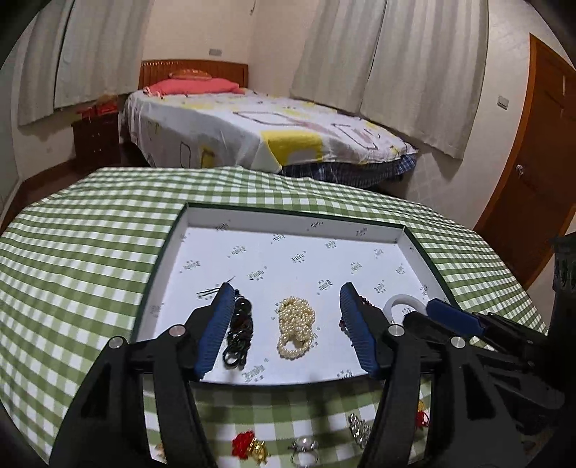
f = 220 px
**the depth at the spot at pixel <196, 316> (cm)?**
About 9.1 cm

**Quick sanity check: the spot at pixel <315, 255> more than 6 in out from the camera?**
Yes

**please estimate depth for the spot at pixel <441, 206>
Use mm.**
About 1420 mm

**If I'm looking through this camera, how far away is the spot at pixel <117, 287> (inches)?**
About 7.0 in

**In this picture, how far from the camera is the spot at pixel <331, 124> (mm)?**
About 942 mm

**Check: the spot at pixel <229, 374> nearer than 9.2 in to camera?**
Yes

